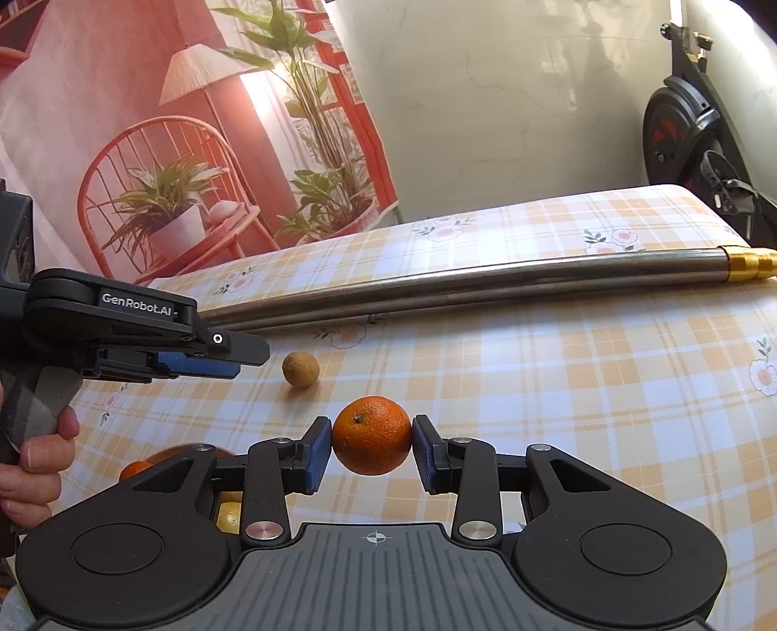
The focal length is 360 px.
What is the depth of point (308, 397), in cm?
26.5
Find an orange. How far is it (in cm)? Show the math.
Pixel: (370, 432)
Opposite edges: (371, 396), (371, 474)
Size in the image = 474 - 396 = 78 px
Actual size ~ 2.9 cm
Distance from the camera = focal length * actual size / size in the image = 360 * 2.9 / 78 = 13.4 cm
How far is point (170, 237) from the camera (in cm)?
72.3
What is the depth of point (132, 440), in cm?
29.8
